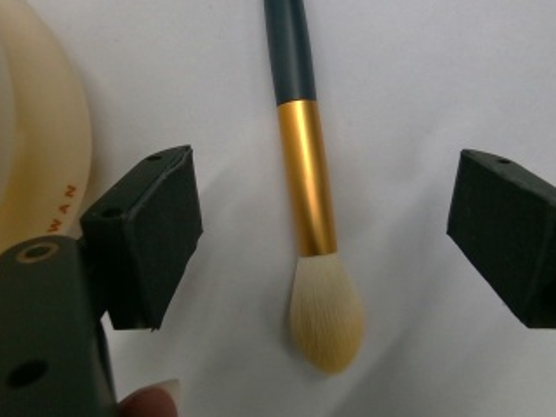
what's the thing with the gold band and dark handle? It's a soft-bristled brush, like a makeup brush.
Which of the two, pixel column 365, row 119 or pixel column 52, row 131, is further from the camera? pixel column 365, row 119
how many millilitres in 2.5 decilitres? 2.5 decilitres is 250 millilitres.
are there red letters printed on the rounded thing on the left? Yes, there are red letters printed on it.
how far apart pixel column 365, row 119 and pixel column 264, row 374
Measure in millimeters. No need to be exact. 90
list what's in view A brush on a white surface, a round cream-colored item at the left edge, black gripper jaws, and a bit of a fingertip at the bottom.
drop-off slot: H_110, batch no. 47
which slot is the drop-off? H_110
